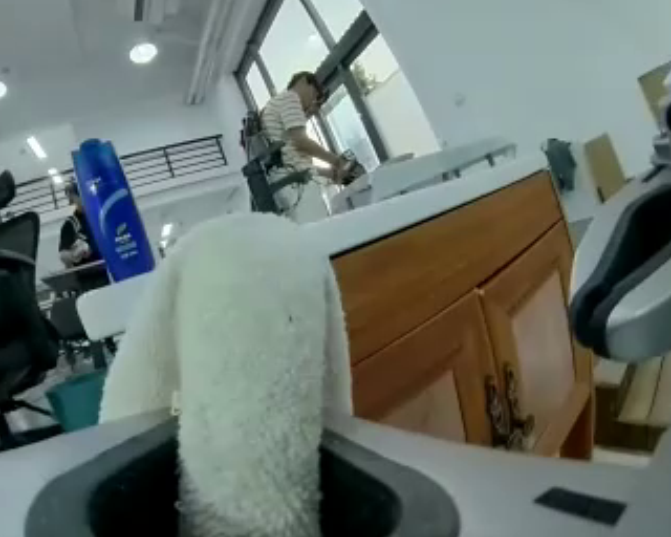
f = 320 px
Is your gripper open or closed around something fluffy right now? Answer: I can't tell for sure.
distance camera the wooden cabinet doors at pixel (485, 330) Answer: Judging by eye, the wooden cabinet doors at pixel (485, 330) are 0.31 m from the camera.
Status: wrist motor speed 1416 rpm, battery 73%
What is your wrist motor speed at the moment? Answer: My wrist motor speed is 1416 rpm.
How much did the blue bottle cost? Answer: I can't tell its price.
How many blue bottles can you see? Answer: Just one.
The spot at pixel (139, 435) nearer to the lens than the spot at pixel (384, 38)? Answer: yep
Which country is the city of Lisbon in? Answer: Lisbon is in Portugal.
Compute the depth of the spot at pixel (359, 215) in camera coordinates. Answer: Judging by eye, the spot at pixel (359, 215) is 0.24 m from the camera.
